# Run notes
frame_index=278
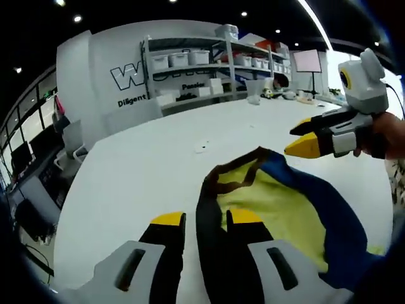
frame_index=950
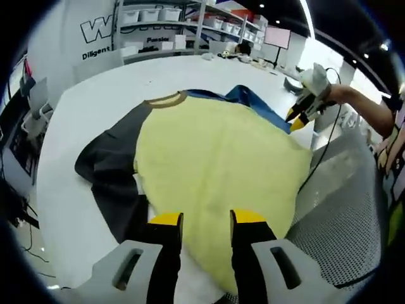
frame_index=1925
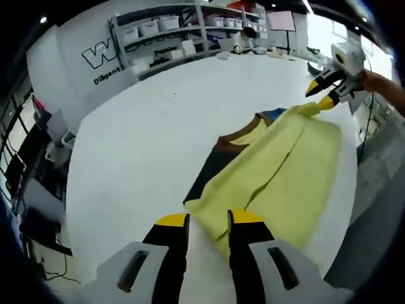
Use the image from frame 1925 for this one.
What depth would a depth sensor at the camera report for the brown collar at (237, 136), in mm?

247 millimeters

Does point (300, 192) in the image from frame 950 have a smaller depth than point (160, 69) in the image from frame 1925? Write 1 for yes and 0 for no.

1

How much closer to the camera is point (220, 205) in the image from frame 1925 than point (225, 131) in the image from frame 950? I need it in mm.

125 millimeters

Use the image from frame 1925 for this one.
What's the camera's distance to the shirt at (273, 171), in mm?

187 millimeters

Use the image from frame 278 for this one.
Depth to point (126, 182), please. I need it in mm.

284 millimeters

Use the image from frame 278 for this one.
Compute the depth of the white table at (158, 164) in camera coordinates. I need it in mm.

337 millimeters

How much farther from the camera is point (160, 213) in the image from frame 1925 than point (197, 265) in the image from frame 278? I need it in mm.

50 millimeters

